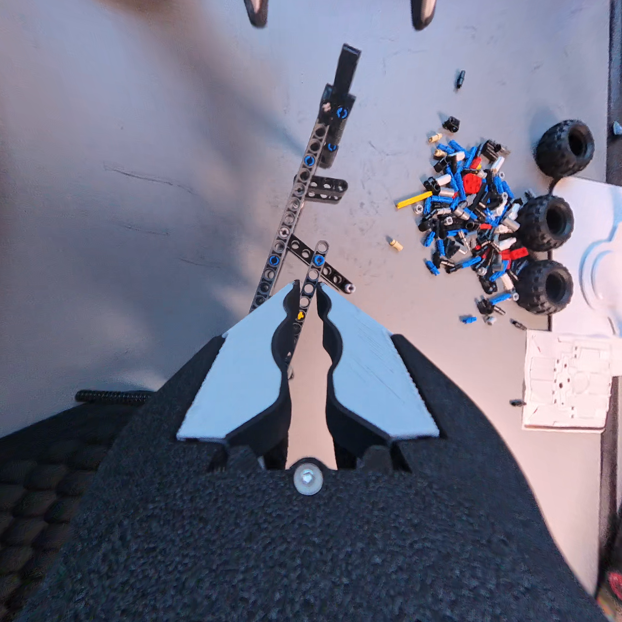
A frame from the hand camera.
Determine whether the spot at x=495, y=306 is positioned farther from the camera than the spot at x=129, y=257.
yep

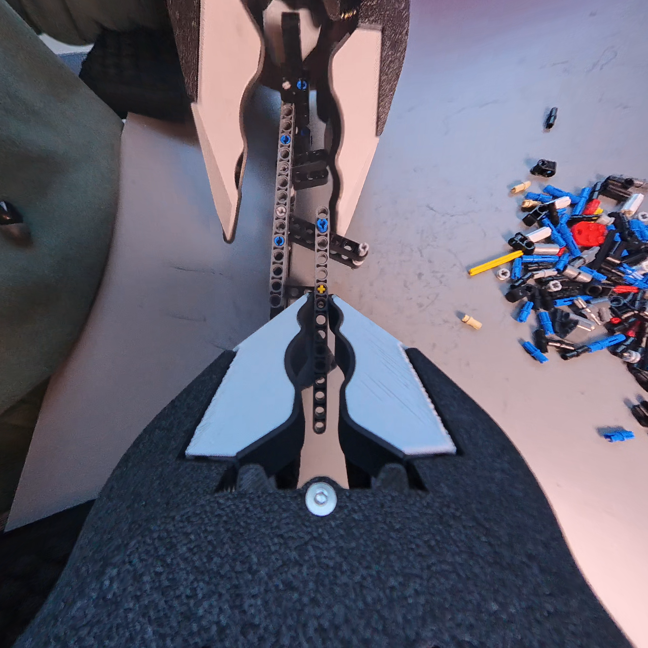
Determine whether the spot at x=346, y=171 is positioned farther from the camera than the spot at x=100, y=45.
nope

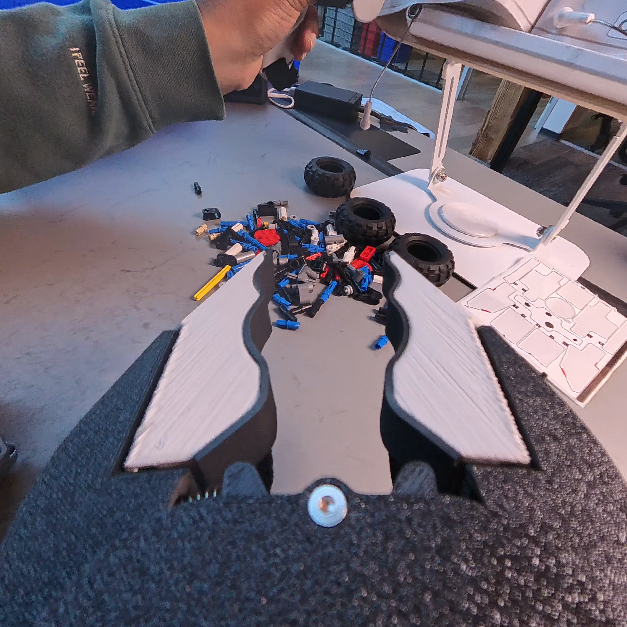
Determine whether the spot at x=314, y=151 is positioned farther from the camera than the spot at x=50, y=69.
yep

